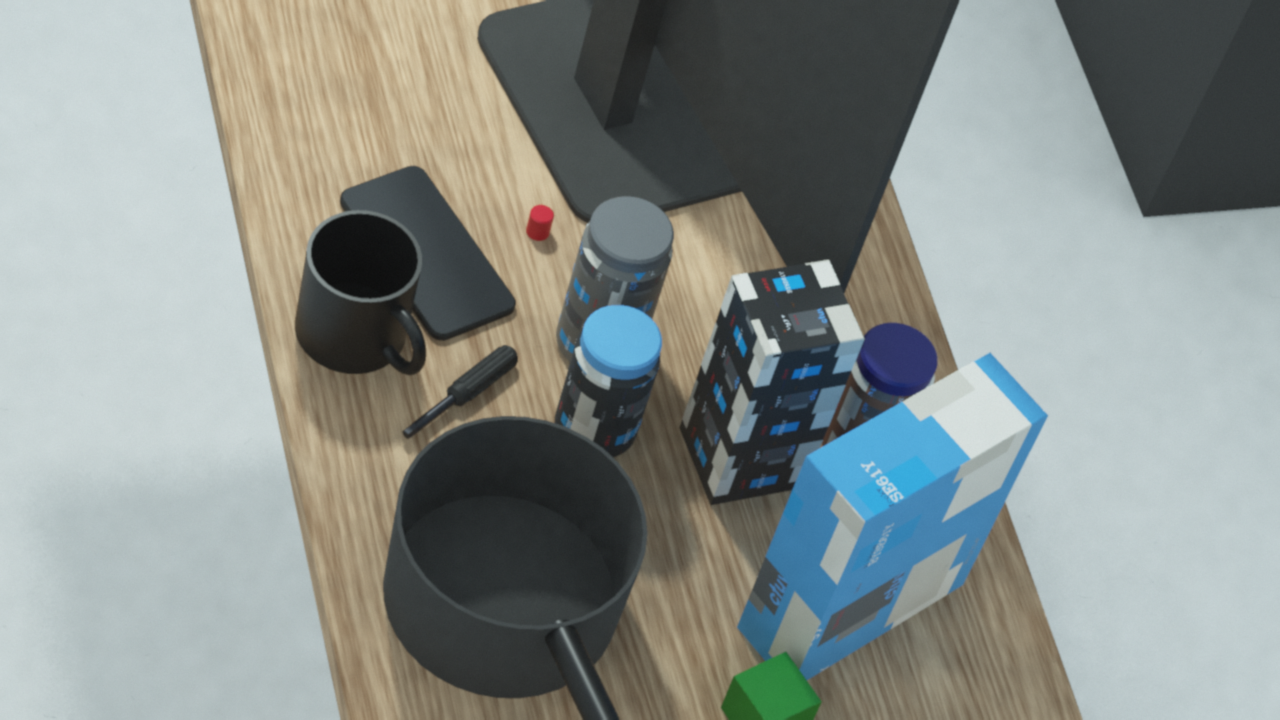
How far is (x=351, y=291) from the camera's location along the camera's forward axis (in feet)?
7.618

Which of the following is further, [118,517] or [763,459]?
[118,517]

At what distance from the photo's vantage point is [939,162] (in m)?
3.692

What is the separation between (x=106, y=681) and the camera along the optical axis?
3088 millimetres

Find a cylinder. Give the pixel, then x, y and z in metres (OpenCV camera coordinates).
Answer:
(539, 222), at (-0.075, -0.103, 2.369)

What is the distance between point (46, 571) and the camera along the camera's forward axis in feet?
10.329

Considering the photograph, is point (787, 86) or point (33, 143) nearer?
point (787, 86)

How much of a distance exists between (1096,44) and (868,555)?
1813 mm

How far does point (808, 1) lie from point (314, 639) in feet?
3.982

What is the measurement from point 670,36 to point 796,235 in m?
0.204

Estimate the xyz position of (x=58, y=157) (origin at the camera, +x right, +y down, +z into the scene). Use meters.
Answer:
(-0.633, -0.221, 3.455)

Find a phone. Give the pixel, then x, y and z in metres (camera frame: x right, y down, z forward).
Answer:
[446, 252], at (-0.144, -0.080, 2.354)

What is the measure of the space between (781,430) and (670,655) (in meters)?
0.175

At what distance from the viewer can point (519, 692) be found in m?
2.144

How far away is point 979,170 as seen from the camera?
3.697 metres

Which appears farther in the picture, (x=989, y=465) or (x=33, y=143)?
(x=33, y=143)

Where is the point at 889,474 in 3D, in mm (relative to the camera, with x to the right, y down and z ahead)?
(161, 74, 2051)

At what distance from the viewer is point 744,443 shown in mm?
2216

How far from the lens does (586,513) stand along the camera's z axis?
2220 millimetres
